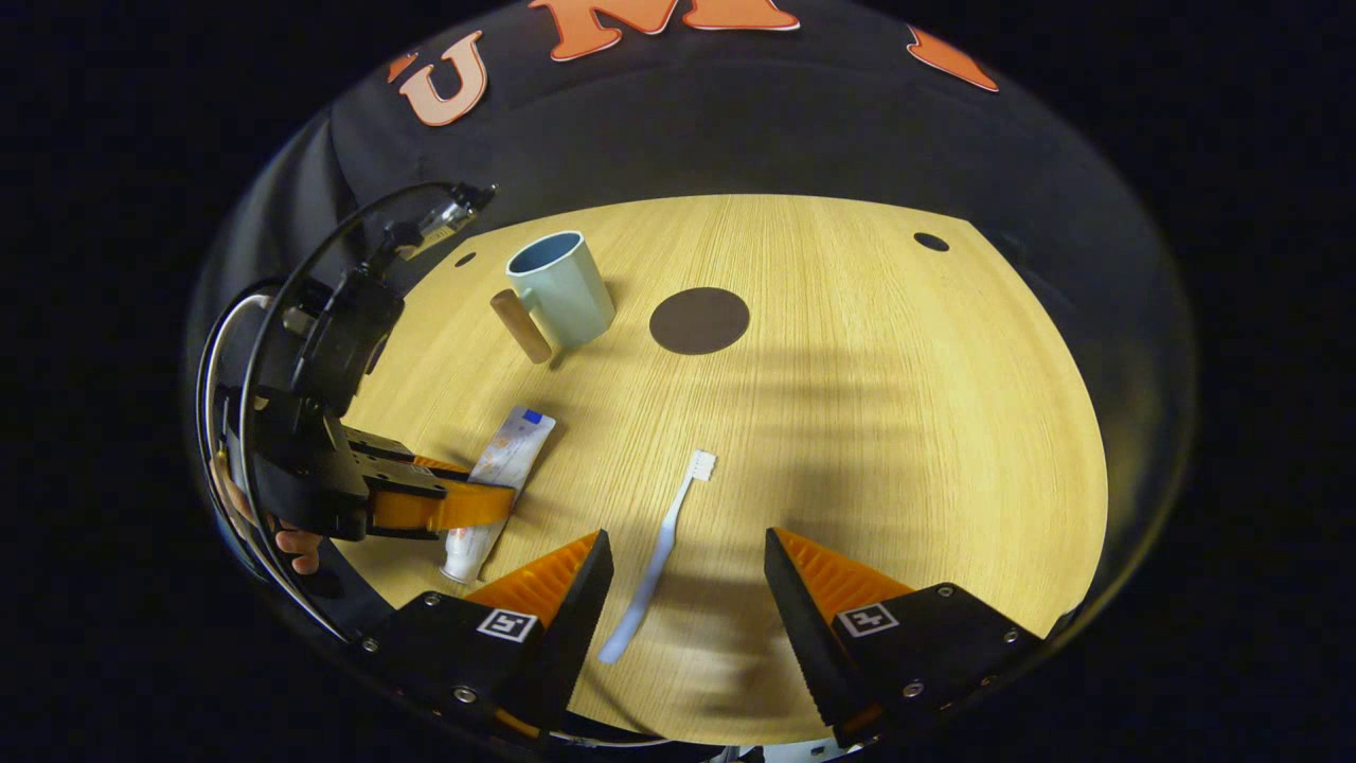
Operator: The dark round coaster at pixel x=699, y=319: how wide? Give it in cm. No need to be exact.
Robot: I'd say 9 cm.
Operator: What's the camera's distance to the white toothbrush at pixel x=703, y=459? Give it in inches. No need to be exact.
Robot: 9 in or so.
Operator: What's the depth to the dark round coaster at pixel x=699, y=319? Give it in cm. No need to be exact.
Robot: About 31 cm.
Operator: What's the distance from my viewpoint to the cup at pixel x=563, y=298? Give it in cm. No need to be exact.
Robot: Maybe 28 cm.
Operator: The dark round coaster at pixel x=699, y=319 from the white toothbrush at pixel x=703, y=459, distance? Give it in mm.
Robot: About 157 mm, straight-line.
